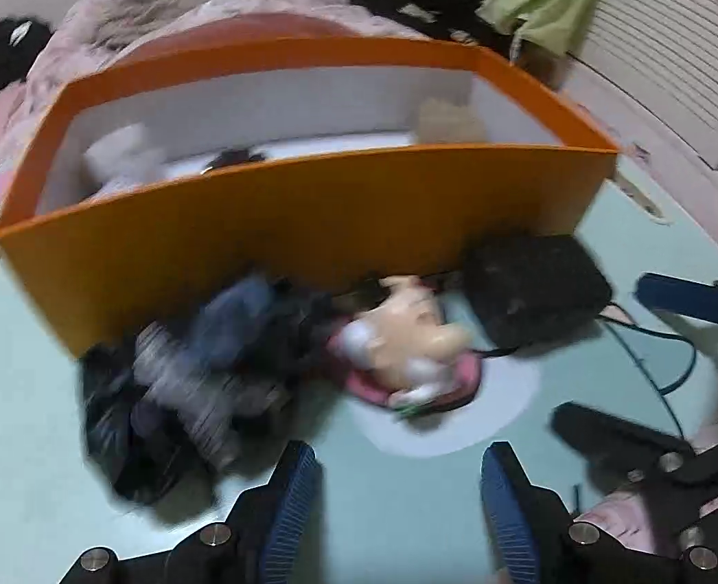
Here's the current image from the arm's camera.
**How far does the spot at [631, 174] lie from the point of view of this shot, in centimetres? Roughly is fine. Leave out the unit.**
29

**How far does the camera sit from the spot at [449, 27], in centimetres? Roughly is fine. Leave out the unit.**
100

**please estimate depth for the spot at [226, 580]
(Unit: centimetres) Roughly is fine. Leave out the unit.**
6

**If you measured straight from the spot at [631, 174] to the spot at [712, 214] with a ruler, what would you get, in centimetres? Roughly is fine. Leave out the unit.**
63

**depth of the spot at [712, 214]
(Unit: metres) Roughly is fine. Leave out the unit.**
0.66

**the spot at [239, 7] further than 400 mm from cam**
Yes.

